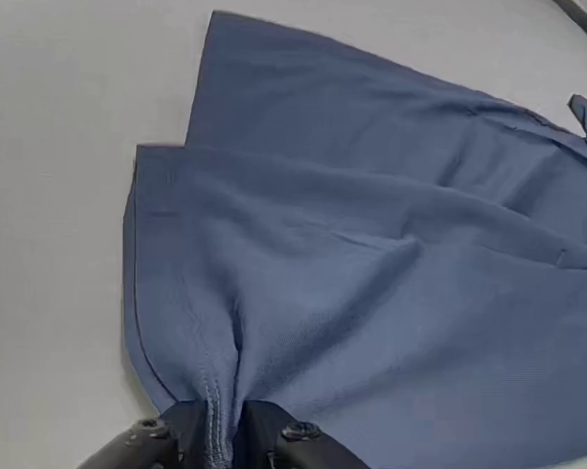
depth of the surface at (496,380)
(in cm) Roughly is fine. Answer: It's about 18 centimeters away.
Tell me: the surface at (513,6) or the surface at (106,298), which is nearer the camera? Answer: The surface at (106,298) is nearer the lens.
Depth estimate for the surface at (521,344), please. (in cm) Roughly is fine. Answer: Close to 20 centimeters.
